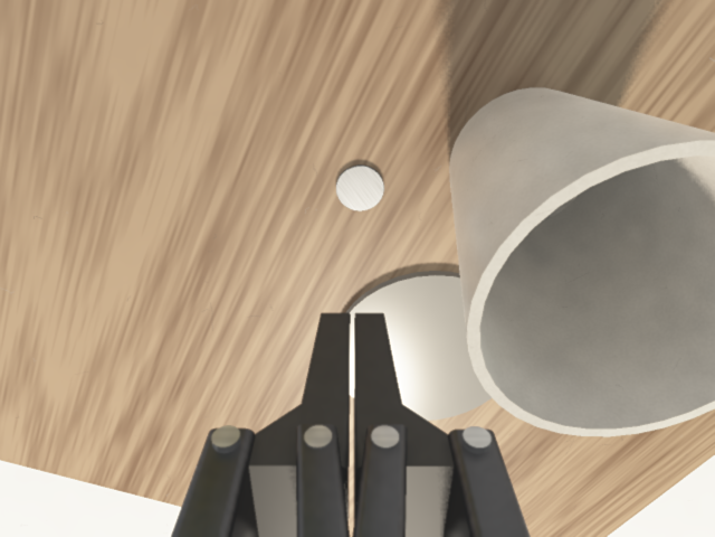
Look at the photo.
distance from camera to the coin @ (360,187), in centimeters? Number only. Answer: 20.3
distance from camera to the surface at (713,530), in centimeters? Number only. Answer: 34.4
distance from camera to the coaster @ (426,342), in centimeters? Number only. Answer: 24.5
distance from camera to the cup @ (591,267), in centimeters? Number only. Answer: 18.2
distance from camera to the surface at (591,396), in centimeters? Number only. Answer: 14.6
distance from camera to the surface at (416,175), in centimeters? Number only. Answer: 20.3
